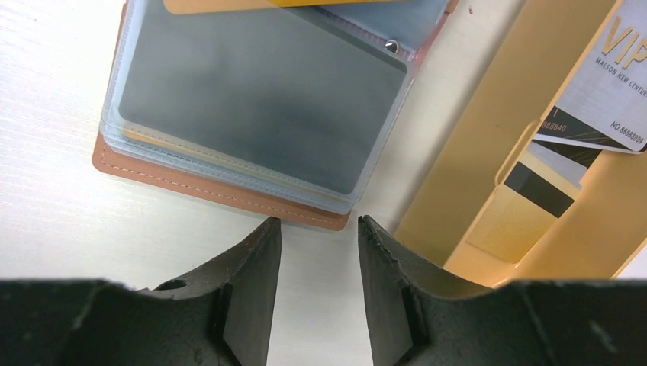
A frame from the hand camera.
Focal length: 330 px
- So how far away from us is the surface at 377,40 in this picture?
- Roughly 12.0 centimeters from the viewpoint.
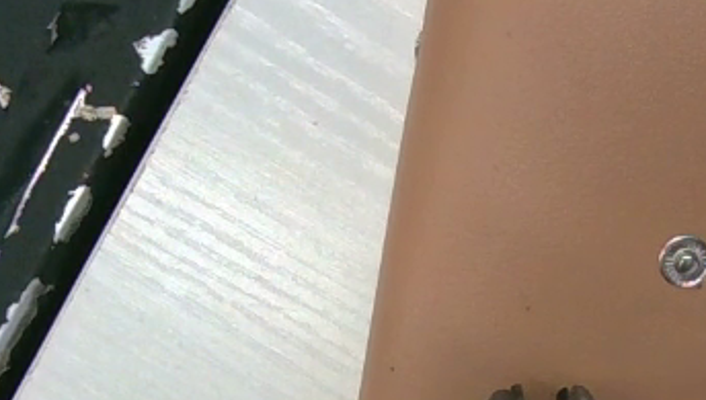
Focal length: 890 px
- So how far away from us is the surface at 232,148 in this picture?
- Roughly 17.5 centimeters from the viewpoint.
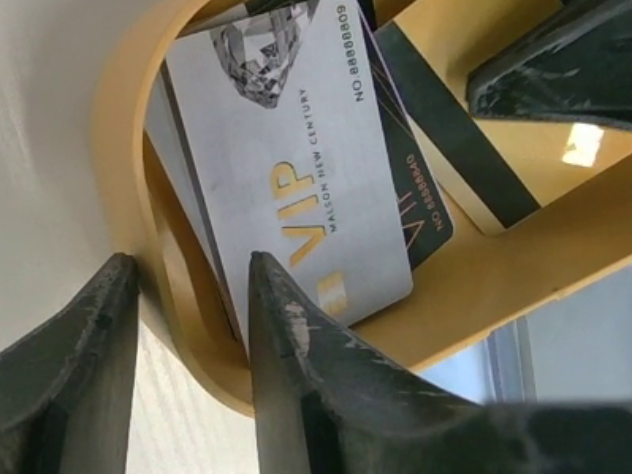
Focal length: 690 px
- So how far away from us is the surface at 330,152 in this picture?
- Roughly 17.4 centimeters from the viewpoint.
